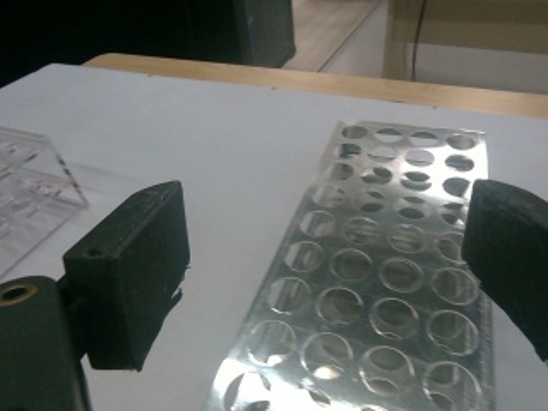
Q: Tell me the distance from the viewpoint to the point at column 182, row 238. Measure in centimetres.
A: 9.4 centimetres
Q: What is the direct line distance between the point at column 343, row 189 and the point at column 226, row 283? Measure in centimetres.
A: 11.1 centimetres
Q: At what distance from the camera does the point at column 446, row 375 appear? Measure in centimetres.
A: 13.4 centimetres
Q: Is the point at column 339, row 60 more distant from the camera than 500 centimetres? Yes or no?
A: No
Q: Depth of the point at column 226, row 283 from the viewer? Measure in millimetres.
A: 270 millimetres
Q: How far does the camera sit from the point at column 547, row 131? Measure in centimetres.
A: 35.9 centimetres
